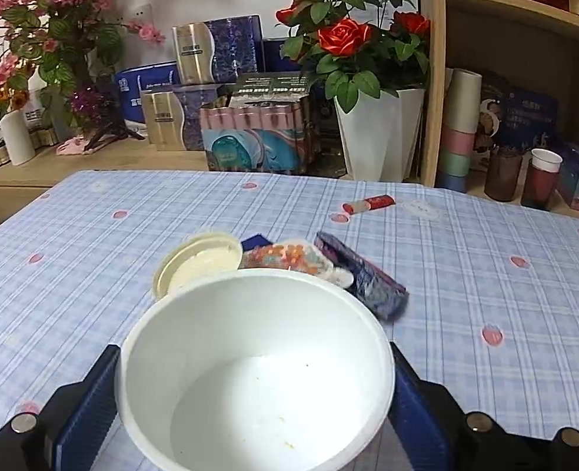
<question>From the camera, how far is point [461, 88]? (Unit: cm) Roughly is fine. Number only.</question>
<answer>53</answer>
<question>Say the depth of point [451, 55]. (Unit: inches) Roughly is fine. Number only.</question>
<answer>29</answer>
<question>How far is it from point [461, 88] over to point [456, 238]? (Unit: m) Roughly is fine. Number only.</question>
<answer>0.26</answer>
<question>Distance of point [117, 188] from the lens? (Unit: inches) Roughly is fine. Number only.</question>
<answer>26</answer>
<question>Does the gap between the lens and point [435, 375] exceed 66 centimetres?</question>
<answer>No.</answer>
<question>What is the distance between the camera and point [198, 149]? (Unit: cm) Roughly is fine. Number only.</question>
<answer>89</answer>
